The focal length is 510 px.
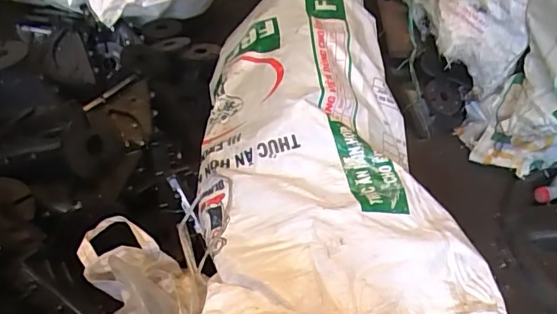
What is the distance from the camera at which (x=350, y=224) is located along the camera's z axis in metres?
0.778

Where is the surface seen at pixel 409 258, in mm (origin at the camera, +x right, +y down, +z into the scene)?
(200, 156, 764)

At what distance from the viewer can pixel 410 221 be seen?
827 millimetres

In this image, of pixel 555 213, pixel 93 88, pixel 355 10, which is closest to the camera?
pixel 555 213

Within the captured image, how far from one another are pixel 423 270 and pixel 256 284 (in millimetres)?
256

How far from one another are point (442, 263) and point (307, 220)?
21.9cm

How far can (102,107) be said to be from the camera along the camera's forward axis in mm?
1170

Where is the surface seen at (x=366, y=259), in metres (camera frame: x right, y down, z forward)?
(0.134, 0.155, 0.754)

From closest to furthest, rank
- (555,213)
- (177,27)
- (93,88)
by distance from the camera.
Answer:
(555,213) < (93,88) < (177,27)

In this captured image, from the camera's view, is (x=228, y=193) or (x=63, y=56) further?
(x=63, y=56)

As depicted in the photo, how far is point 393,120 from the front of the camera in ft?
3.562

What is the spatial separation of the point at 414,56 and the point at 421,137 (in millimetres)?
279

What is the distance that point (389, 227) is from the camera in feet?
2.617

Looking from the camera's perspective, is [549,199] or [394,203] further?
[549,199]

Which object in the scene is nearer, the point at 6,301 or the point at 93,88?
the point at 6,301

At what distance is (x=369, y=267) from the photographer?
752 millimetres

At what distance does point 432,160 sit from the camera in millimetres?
1266

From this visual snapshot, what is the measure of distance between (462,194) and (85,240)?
2.767 feet

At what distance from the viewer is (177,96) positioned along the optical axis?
135.1cm

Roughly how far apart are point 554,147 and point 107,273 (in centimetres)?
101.6

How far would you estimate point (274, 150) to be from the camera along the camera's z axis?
2.988 ft

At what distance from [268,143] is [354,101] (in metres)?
0.204

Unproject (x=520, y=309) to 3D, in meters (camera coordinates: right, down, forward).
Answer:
(0.465, 0.293, 0.948)
